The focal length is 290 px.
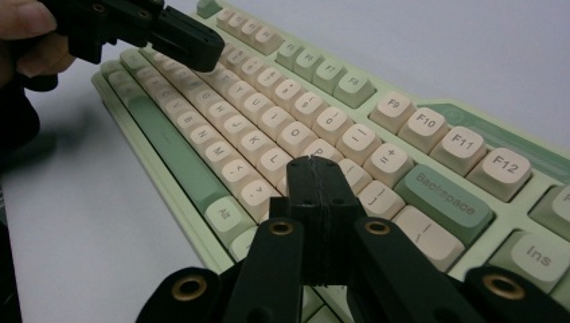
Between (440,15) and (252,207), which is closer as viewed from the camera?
(252,207)

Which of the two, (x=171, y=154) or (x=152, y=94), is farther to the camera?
(x=152, y=94)

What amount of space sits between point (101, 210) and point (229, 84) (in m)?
0.12

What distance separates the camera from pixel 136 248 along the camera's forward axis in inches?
6.66

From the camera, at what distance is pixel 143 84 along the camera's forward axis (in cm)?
22.0

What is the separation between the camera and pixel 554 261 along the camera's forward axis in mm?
100

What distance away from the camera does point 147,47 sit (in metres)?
0.25

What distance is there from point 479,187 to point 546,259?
34mm

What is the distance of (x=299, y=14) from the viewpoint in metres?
0.30

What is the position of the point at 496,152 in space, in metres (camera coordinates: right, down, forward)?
(0.090, -0.004, 0.123)

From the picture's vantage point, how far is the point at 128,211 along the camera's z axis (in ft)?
0.61

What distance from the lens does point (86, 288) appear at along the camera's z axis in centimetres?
15.9

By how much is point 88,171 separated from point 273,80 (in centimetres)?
15.2

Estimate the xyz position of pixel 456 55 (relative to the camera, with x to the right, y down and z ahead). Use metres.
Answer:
(0.132, -0.081, 0.222)

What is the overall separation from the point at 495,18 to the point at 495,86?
8.8cm

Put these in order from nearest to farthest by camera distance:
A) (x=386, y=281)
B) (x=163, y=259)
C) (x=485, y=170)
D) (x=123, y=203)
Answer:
(x=386, y=281) < (x=485, y=170) < (x=163, y=259) < (x=123, y=203)

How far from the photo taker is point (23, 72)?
0.18 metres
